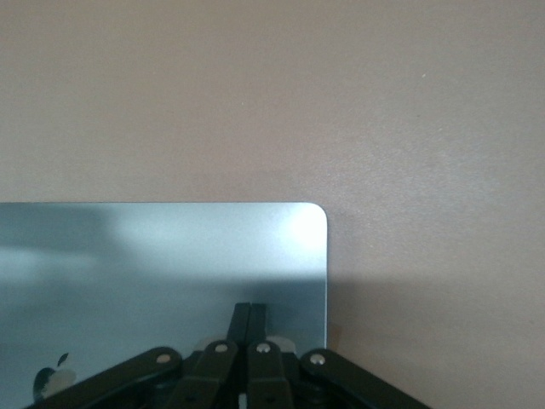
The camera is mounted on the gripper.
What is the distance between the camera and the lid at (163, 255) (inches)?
7.2 in
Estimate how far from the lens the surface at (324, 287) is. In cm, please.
16.3 cm
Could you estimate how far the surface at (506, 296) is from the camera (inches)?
6.1 in
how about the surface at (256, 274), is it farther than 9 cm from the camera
Yes
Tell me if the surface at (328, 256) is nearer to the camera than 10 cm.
No
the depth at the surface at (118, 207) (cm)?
19.1 cm
